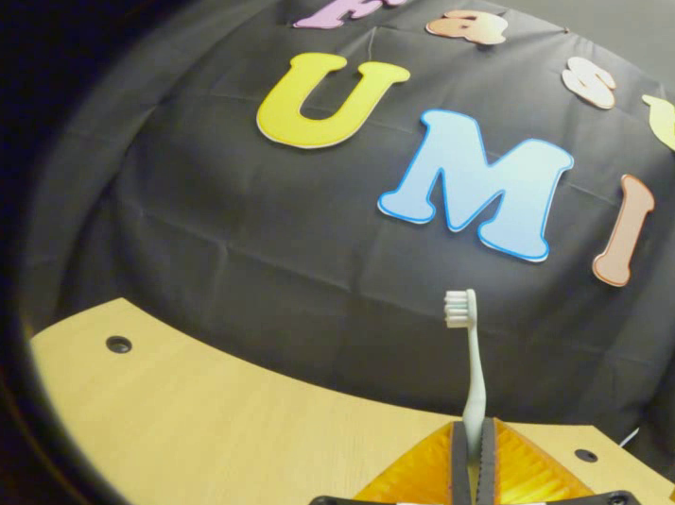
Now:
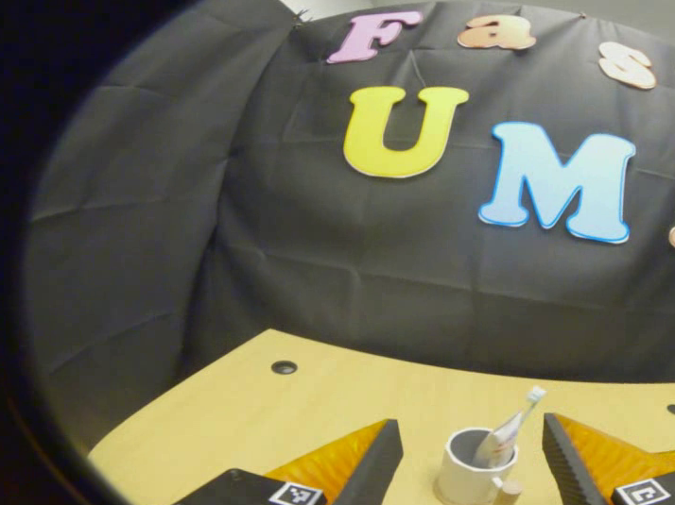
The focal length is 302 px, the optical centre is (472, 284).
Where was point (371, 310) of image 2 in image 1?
[232, 298]
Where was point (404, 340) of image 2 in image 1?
[263, 341]
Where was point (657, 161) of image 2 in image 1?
[595, 181]
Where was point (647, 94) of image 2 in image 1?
[601, 114]
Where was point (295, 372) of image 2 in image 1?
[128, 352]
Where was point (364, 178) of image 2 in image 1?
[266, 143]
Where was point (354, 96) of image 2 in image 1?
[295, 59]
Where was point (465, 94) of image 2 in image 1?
[406, 75]
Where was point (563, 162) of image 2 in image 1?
[490, 162]
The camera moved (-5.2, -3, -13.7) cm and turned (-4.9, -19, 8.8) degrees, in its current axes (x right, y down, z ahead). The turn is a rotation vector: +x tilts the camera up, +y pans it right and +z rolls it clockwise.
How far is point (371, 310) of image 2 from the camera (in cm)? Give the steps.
In image 1: (232, 298)
Lens distortion: too large to triangulate
Depth ≈ 83.3 cm
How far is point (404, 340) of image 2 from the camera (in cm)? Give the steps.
In image 1: (263, 341)
Lens distortion: too large to triangulate
Depth ≈ 85.2 cm
